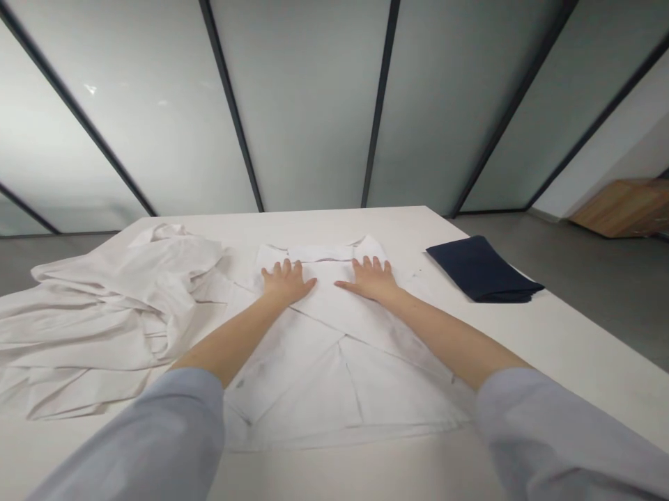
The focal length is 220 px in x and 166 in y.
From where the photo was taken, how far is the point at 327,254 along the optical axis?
2.064 ft

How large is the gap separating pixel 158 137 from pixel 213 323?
196.7 centimetres

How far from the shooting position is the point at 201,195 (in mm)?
1884

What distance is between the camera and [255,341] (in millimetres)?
342

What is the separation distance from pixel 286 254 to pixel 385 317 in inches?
13.38

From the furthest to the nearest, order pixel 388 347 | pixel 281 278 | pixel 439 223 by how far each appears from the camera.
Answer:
pixel 439 223
pixel 281 278
pixel 388 347

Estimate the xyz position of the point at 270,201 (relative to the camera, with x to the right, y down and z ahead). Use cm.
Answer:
(-62.2, -63.2, 205.3)

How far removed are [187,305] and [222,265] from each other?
0.200m

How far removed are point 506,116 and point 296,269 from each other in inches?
87.13

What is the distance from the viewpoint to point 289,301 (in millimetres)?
431

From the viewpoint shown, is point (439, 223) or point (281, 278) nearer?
point (281, 278)

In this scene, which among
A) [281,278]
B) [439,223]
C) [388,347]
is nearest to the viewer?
[388,347]

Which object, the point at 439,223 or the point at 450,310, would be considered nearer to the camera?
the point at 450,310

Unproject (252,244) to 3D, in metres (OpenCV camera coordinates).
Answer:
(-0.255, -0.027, 0.657)

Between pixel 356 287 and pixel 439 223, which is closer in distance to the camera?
pixel 356 287

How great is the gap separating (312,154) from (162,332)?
1.838 metres

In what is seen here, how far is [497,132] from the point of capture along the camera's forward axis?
176.0 centimetres

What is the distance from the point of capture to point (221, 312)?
43.4 cm

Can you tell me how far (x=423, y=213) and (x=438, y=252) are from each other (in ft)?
1.106

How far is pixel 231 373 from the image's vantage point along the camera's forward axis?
292 mm

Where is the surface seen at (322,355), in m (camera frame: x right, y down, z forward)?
(-0.021, 0.233, 0.361)

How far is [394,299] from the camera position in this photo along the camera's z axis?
1.378 ft

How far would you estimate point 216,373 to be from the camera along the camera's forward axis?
0.274 metres
